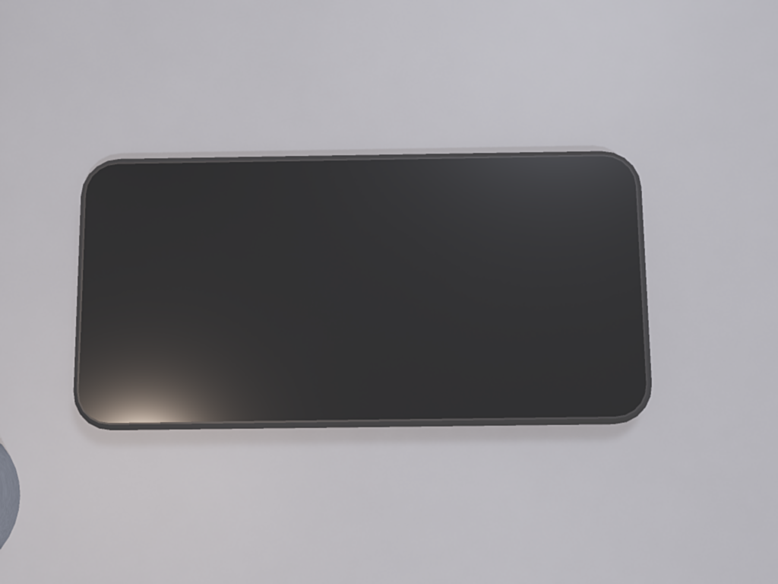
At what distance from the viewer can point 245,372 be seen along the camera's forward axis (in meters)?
0.252

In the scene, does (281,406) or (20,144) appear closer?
(281,406)

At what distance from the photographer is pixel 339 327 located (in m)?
0.254

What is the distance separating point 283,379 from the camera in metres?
0.252

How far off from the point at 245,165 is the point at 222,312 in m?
0.041

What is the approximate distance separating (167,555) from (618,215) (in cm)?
15.3

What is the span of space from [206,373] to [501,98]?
4.49 inches

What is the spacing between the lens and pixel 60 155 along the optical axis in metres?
0.270

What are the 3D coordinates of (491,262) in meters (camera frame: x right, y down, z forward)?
(0.028, -0.008, 0.255)

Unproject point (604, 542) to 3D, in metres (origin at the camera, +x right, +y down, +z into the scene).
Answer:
(0.058, 0.067, 0.252)

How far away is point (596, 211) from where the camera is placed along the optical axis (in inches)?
10.12

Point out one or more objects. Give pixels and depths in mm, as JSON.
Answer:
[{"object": "phone", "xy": [362, 292], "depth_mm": 255}]

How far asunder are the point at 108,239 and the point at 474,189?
10.2cm

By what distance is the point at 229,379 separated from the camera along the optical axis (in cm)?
25.2

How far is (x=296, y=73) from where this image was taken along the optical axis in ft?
0.896

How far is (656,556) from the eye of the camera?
251 millimetres

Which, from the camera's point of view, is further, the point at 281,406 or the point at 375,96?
the point at 375,96
